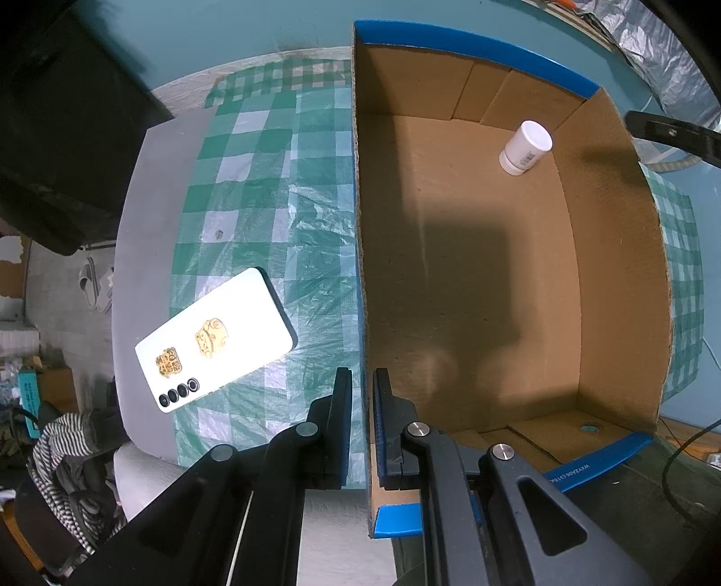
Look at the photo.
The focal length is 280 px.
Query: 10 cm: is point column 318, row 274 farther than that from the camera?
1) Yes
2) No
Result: 1) Yes
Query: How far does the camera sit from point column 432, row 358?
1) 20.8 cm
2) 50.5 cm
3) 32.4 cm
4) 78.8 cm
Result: 1) 20.8 cm
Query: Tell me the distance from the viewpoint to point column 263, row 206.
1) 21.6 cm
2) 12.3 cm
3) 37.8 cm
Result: 1) 21.6 cm
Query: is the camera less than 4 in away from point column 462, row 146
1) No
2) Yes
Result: 1) No
